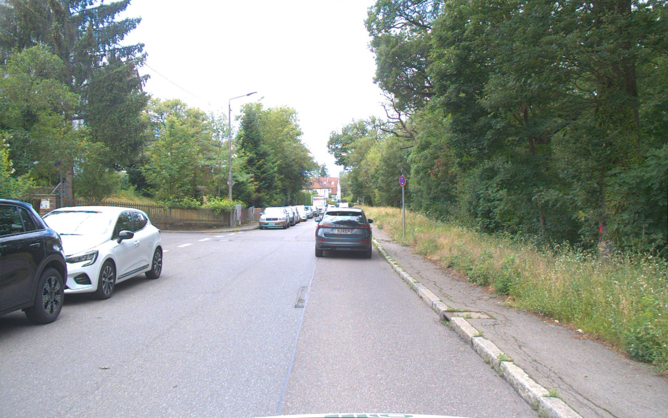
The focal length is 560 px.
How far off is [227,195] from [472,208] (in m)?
20.1

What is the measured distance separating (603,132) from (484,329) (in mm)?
8021

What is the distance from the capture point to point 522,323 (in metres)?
7.25

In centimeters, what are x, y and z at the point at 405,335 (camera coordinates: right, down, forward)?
(80, 149, 676)

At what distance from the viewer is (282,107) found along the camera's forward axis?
79.9 m

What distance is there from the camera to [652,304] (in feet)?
18.4

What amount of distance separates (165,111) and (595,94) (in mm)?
29719

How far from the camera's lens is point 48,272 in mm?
7124

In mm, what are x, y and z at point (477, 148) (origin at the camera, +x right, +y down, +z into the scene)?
(4674, -1847, 19010)

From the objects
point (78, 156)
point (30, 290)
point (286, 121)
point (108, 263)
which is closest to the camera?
point (30, 290)

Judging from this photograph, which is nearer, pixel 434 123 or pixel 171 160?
pixel 171 160

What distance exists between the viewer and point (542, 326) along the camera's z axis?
7.08 meters

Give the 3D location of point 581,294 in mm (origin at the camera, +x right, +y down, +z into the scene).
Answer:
(3092, 1085, 7179)

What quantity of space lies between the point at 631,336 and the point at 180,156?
27.6 m

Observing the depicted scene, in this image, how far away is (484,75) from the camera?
19955 millimetres

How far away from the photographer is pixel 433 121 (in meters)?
44.5

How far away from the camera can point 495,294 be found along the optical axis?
31.7 ft

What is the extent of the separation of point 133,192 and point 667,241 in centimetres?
2975

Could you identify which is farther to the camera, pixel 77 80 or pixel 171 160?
pixel 171 160

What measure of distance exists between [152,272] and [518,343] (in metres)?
7.81

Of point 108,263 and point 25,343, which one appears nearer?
point 25,343

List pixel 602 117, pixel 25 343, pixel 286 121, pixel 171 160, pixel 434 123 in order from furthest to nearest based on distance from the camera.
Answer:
pixel 286 121
pixel 434 123
pixel 171 160
pixel 602 117
pixel 25 343

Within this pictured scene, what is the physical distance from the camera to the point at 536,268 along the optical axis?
394 inches
